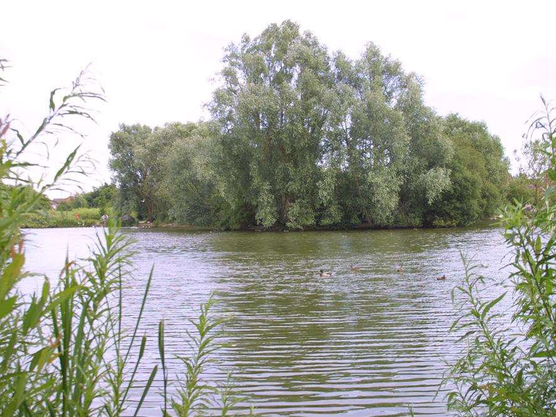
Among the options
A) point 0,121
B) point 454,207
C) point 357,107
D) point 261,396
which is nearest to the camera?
point 0,121

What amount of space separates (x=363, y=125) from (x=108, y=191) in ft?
102

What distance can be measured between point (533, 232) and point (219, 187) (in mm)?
33714

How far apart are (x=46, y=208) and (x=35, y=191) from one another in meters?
0.09

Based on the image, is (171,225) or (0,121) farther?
(171,225)

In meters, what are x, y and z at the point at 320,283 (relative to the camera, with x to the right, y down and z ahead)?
(1.09, 1.92, 13.53)

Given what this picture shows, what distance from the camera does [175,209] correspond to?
46.7 m

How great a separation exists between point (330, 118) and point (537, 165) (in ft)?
98.9

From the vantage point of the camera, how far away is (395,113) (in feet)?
106

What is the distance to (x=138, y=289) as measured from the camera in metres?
12.8

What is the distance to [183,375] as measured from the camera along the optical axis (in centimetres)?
625

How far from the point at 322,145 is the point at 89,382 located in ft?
110

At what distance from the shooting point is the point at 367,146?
111 feet

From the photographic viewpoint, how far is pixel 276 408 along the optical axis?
206 inches

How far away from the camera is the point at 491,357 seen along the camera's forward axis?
3.49 meters

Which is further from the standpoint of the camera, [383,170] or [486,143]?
[486,143]

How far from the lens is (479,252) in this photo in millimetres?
18848

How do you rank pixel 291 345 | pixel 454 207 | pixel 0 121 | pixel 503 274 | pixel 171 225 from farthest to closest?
pixel 171 225 → pixel 454 207 → pixel 503 274 → pixel 291 345 → pixel 0 121

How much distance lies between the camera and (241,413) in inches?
202

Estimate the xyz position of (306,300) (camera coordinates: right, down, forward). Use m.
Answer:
(0.61, 1.95, 11.22)

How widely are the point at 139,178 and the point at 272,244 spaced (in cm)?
2979

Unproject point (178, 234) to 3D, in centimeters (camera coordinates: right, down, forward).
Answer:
(-721, 186, 3831)

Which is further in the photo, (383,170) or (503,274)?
(383,170)
